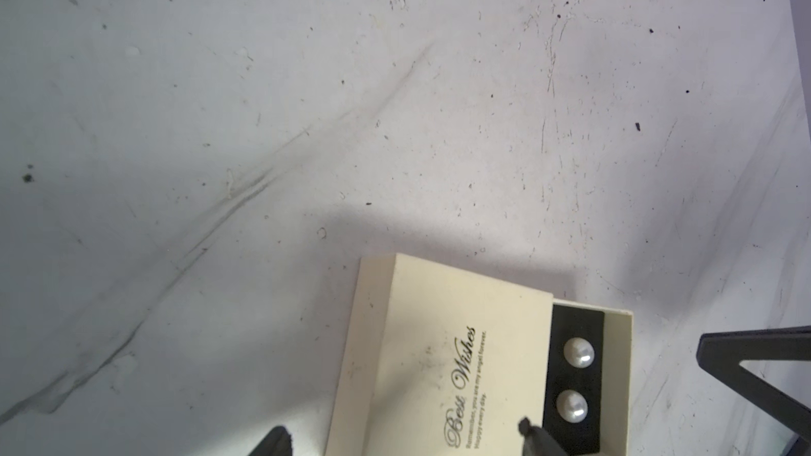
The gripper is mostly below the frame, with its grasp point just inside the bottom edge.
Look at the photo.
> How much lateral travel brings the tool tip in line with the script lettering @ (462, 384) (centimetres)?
That's 1.8 cm to the right.
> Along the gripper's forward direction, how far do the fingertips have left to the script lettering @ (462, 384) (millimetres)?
The script lettering @ (462, 384): 31 mm.
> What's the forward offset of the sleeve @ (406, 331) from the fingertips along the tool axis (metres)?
0.032 m ahead.
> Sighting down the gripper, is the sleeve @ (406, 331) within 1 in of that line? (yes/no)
Yes.
